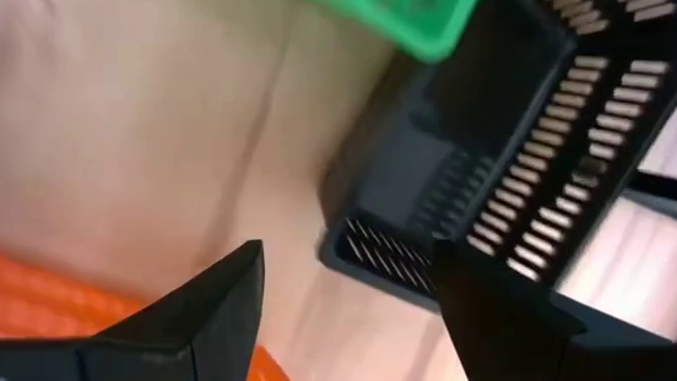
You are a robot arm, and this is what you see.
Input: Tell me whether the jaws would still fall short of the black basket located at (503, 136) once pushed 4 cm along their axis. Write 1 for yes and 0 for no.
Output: 1
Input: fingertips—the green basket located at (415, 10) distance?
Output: Estimated at 7.3 cm.
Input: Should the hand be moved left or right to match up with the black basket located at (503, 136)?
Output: Going by the photo, right.
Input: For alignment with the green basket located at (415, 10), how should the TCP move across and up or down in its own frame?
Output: It's 1.8 cm to the right and 6.3 cm up in the gripper's frame.
